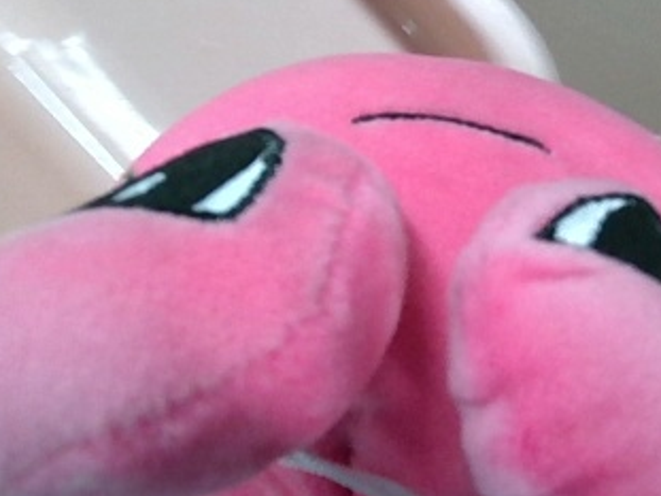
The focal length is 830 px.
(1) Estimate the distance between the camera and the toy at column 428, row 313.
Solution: 5.5 in
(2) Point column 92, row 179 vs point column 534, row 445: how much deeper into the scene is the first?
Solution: 13.9 in
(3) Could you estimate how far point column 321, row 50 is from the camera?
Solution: 16.9 in
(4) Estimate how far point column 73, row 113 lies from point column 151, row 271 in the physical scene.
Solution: 14.8 in
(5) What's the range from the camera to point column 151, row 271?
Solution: 4.5 in
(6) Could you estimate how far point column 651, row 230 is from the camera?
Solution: 4.7 in
